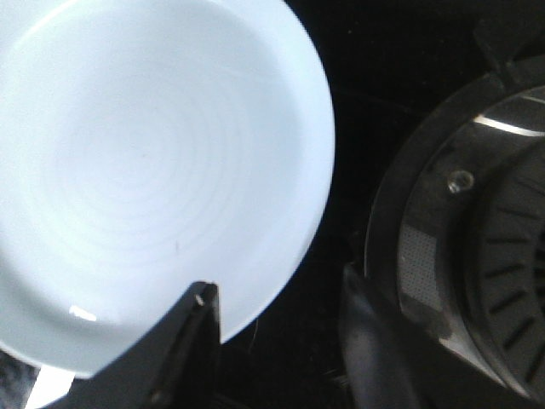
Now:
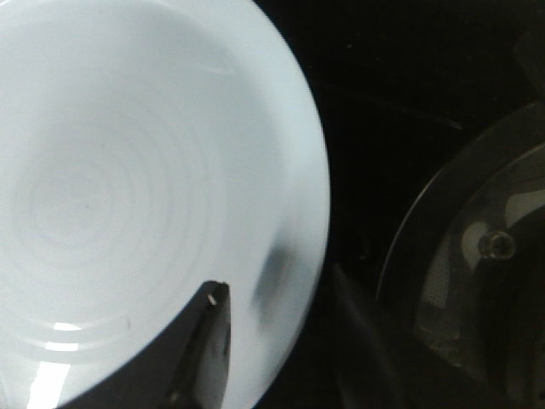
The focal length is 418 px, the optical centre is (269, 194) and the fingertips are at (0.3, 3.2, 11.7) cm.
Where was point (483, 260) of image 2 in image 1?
[449, 192]
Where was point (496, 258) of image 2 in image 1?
[459, 190]
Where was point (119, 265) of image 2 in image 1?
[169, 204]
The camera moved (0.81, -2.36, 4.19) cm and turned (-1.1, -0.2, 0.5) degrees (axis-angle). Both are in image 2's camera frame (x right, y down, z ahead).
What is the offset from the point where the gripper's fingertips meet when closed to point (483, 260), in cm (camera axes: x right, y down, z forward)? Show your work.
Same point in image 1: (449, 192)
Lens distortion: small
Corrected for the turn = (449, 192) rotated by (1.1, 0.2, -0.5) degrees = (451, 182)
Shift in y = 182 - 260 = -78 px
Pixels from centre = 182 - 194 = -12 px
Depth = (focal length × move down - pixels from centre × move ahead) / shift = (418 × (-2.36) - (-12) × 4.19) / (-78) = (-986.48 - (-50.28)) / (-78) = -936.2 / (-78) = 12.0 cm
Right of the camera = (x - centre x) × depth / focal length = (483 - 269) × 12.0 / 418 = 6.1 cm
Down from the camera = (y - centre y) × depth / focal length = (260 - 194) × 12.0 / 418 = 1.9 cm
From the fingertips = (right, down, depth) - fingertips = (6.1, 1.9, 12.0) - (0.3, 3.2, 11.7) = (5.8, -1.3, 0.3) cm
If I closed now, would that point be between the fingertips? no
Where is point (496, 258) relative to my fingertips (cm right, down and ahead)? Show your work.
Same point in image 1: (459, 190)
Lens distortion: small
Corrected for the turn = (459, 190) rotated by (1.1, 0.2, -0.5) degrees = (461, 180)
Shift in y = 180 - 258 = -78 px
Pixels from centre = 180 - 194 = -14 px
Depth = (focal length × move down - pixels from centre × move ahead) / shift = (418 × (-2.36) - (-14) × 4.19) / (-78) = (-986.48 - (-58.66)) / (-78) = -927.82 / (-78) = 11.9 cm
Right of the camera = (x - centre x) × depth / focal length = (496 - 269) × 11.9 / 418 = 6.5 cm
Down from the camera = (y - centre y) × depth / focal length = (258 - 194) × 11.9 / 418 = 1.8 cm
From the fingertips = (right, down, depth) - fingertips = (6.5, 1.8, 11.9) - (0.3, 3.2, 11.7) = (6.2, -1.4, 0.2) cm
If I closed now, would that point be between the fingertips? no
